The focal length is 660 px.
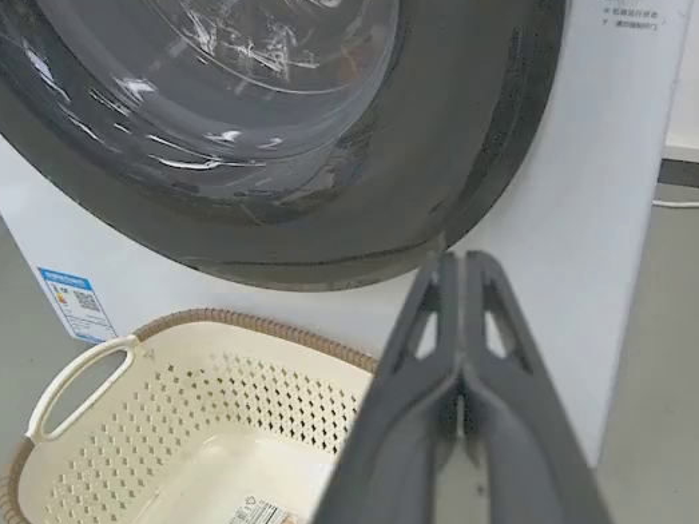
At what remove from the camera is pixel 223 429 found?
714 mm

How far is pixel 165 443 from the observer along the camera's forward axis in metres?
0.69

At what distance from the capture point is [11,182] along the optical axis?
26.28 inches

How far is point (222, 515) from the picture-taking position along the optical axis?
2.136ft

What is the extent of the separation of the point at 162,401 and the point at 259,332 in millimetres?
127

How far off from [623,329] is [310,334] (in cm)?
27.9

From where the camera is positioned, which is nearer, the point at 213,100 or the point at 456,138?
the point at 456,138

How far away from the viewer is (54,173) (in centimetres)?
56.9

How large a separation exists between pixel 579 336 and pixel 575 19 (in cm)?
24.9

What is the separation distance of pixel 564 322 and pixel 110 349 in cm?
39.4

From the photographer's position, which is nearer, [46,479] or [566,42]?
[566,42]

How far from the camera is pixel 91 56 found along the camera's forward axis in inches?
20.88

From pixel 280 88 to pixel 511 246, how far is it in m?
0.21

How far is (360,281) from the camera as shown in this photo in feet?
1.59

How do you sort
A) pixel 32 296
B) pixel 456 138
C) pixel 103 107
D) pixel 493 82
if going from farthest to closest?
pixel 32 296, pixel 103 107, pixel 456 138, pixel 493 82

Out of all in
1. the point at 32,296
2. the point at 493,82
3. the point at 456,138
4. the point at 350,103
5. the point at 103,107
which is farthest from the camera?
the point at 32,296

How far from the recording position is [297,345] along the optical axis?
617mm

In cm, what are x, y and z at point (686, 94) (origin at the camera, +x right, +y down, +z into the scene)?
(47.7, -23.9, 86.9)

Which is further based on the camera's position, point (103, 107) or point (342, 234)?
point (103, 107)

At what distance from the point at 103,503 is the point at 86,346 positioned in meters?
0.27

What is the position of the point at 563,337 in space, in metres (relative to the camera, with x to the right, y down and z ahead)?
(0.167, 0.060, 0.502)

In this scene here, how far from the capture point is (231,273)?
1.780ft

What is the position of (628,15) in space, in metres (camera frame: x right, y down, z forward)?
(0.149, -0.133, 0.330)
